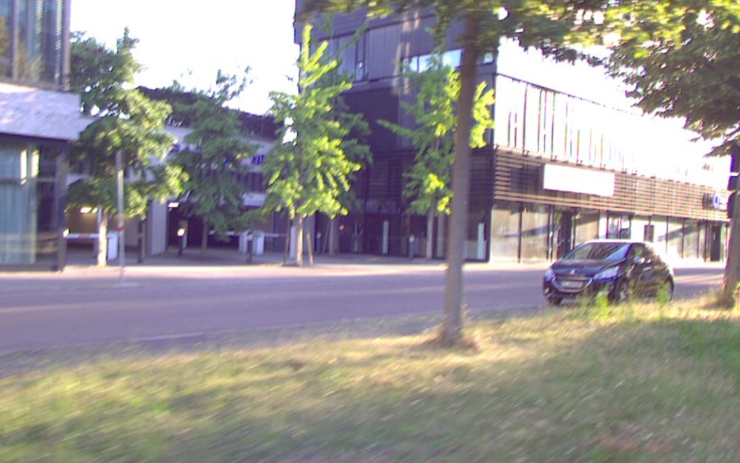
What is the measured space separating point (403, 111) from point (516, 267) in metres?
10.2

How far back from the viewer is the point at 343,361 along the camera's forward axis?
786cm

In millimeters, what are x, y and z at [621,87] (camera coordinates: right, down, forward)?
(5830, -3271, 19795)

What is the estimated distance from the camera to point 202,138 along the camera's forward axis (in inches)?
1204

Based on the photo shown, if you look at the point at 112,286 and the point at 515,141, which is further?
the point at 515,141

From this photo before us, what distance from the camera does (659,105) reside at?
1780 centimetres

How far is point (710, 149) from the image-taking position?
25261mm

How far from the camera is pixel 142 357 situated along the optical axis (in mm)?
7888

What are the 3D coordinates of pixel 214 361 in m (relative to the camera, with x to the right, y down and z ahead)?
(-1.51, 1.21, 7.44)

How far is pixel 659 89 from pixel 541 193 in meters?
20.1

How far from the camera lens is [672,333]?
37.2 feet

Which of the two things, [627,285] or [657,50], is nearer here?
[657,50]

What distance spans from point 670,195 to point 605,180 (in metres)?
8.81

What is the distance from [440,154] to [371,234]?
10.4 meters

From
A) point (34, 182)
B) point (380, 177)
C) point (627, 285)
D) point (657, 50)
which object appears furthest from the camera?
point (380, 177)

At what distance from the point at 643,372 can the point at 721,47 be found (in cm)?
955

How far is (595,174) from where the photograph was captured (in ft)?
133

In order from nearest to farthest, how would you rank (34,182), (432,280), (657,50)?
(657,50)
(34,182)
(432,280)

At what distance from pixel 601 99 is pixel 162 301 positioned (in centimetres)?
3314

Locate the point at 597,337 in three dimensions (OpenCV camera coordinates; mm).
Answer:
(2914, 1338, 10849)

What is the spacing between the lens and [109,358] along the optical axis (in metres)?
7.41

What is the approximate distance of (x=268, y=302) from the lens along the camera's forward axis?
49.8 feet

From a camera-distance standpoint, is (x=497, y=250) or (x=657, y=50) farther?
(x=497, y=250)
